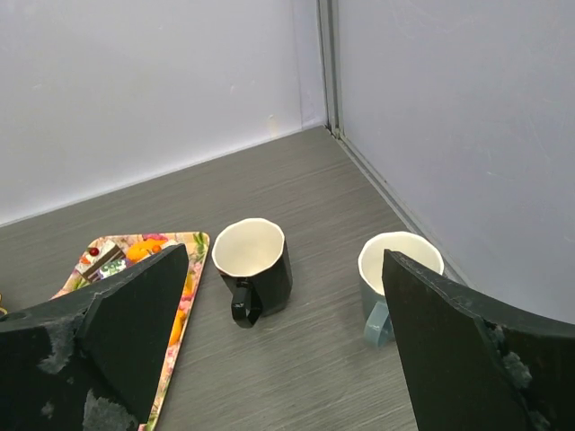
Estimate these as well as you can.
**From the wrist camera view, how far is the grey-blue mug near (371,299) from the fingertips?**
8.8 in

